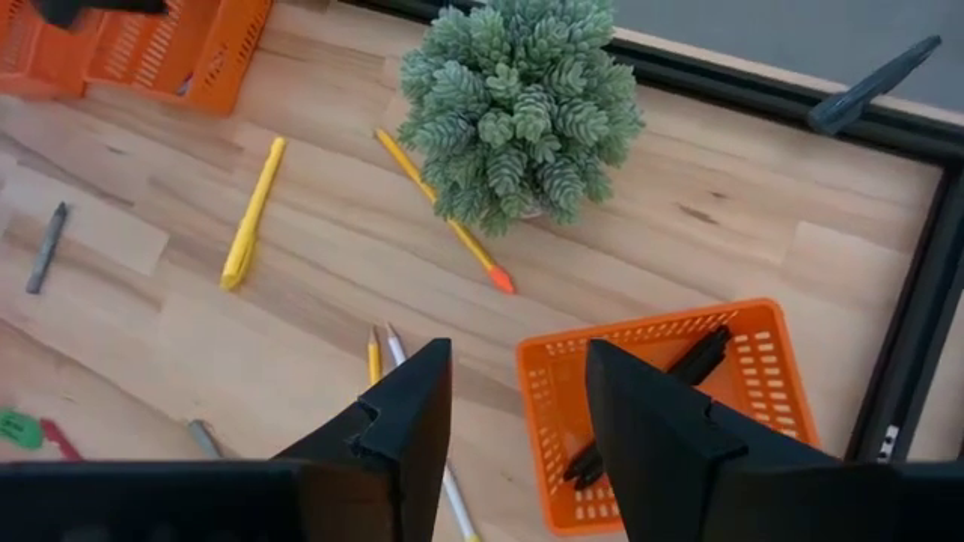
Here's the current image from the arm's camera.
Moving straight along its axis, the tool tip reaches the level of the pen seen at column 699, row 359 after 184 mm.
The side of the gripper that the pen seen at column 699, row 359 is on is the right.
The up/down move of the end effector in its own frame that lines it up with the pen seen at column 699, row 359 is 109 mm down.
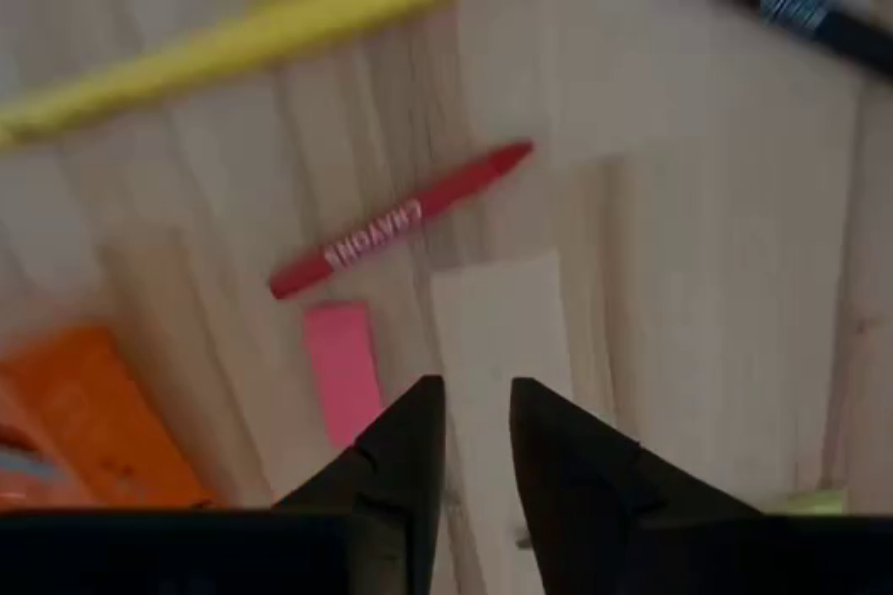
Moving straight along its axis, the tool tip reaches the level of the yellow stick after 56 mm.
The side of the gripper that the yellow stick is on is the left.
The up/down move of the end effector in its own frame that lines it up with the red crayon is 25 mm up.
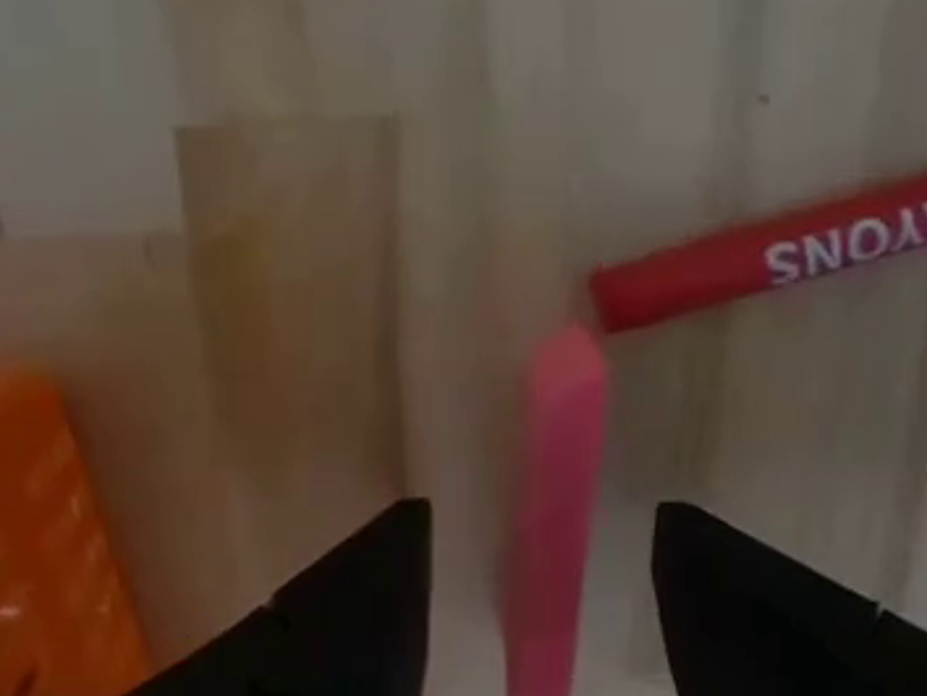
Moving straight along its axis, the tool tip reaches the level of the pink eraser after 6 mm.
